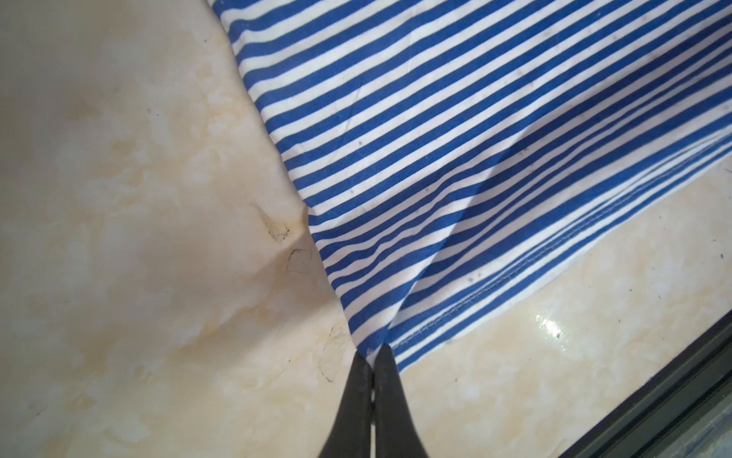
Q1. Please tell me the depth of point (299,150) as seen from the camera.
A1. Roughly 115 millimeters.

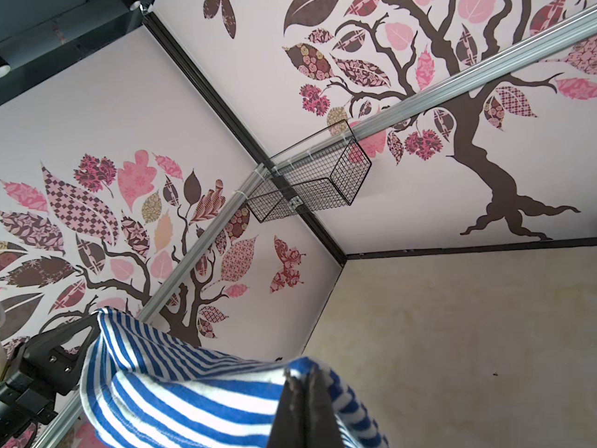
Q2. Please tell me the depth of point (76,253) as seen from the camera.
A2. Roughly 702 millimeters.

